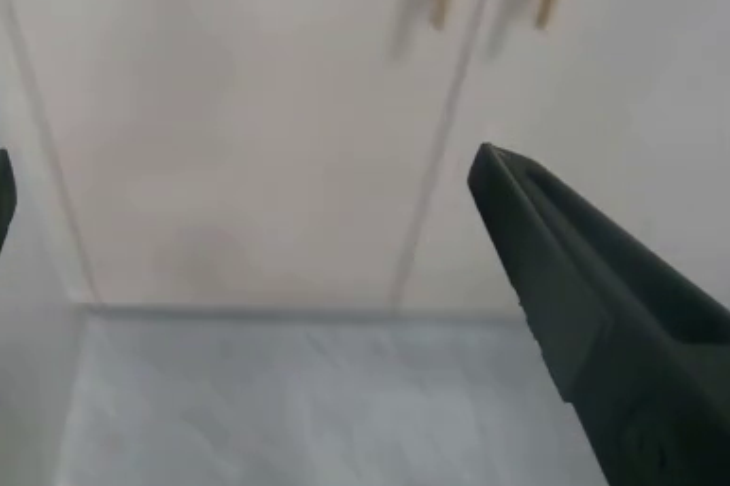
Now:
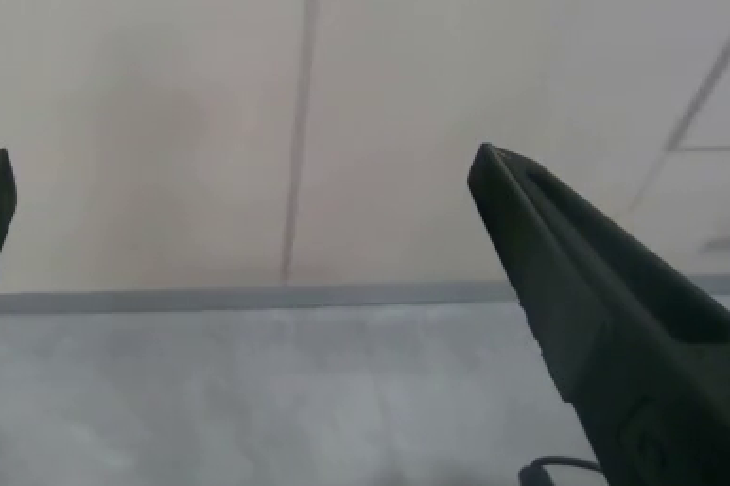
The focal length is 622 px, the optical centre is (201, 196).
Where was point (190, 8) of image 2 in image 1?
[341, 76]
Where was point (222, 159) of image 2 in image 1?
[350, 204]
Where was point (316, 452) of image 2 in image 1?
[414, 465]
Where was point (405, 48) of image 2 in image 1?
[549, 112]
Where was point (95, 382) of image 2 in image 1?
[202, 387]
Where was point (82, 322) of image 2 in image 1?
[186, 326]
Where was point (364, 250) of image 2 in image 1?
[474, 282]
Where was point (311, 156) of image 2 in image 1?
[438, 203]
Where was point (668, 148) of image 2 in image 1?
out of view
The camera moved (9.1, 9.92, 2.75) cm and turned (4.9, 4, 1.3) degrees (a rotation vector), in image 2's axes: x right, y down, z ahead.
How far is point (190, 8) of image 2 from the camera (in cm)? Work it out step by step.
Match in image 1: (341, 76)
Lens distortion: small
With the camera's turn undone = (341, 76) rotated by (-4.9, -4, -1.3) degrees = (292, 129)
Parallax in y = 129 - 8 = 121 px
Pixels from centre = 129 - 196 = -67 px
Depth = (focal length × move down - pixels from centre × move ahead) / parallax = (622 × 9.92 - (-67) × 2.75) / 121 = (6170.24 - (-184.25)) / 121 = 6354.49 / 121 = 52.5 cm
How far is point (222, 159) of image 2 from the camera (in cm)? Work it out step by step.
Match in image 1: (350, 204)
Lens distortion: small
With the camera's turn undone = (350, 204) rotated by (-4.9, -4, -1.3) degrees = (306, 254)
Parallax in y = 254 - 159 = 95 px
Pixels from centre = 254 - 196 = 58 px
Depth = (focal length × move down - pixels from centre × move ahead) / parallax = (622 × 9.92 - 58 × 2.75) / 95 = (6170.24 - 159.5) / 95 = 6010.74 / 95 = 63.3 cm
